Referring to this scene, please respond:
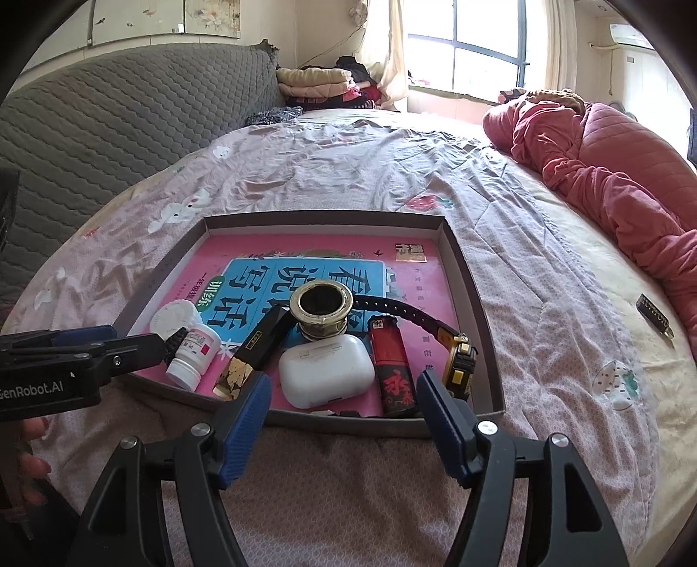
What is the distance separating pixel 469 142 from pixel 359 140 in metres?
0.346

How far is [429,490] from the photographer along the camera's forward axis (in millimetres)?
127

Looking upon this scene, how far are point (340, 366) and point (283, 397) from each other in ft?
0.149

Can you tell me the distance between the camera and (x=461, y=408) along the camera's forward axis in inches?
3.36

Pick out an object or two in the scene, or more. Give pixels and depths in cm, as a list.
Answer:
- shallow box [473,305]: 19.4 cm

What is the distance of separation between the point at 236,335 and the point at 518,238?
371 mm

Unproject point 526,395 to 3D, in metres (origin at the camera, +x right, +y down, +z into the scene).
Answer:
(0.137, 0.068, 0.161)

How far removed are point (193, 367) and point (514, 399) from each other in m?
0.229

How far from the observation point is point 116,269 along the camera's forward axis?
0.921 feet

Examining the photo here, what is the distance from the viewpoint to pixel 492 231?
0.322m

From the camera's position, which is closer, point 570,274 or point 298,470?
point 298,470

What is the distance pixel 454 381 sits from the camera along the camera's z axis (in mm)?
131

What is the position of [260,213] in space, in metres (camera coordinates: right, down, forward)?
(-0.104, -0.111, 0.302)

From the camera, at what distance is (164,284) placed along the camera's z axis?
245 mm

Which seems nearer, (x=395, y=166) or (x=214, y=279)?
(x=214, y=279)

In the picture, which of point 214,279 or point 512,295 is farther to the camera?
point 214,279

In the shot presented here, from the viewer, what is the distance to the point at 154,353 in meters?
0.123

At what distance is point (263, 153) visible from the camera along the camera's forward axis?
0.586 m
